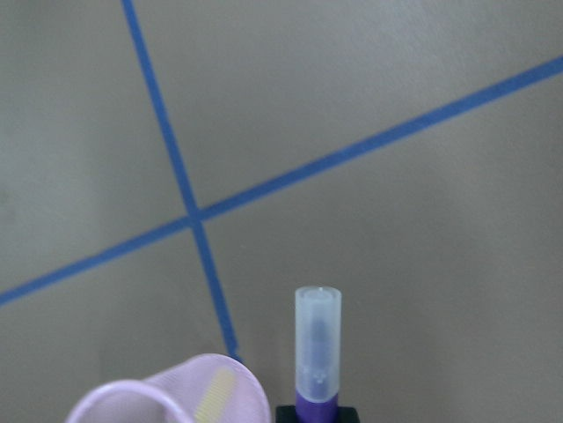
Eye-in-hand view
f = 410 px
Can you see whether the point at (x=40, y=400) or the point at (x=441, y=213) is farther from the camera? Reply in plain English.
It's the point at (x=40, y=400).

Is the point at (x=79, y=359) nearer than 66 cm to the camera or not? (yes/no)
yes

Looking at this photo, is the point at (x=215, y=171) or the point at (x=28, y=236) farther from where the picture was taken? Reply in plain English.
The point at (x=28, y=236) is further away.

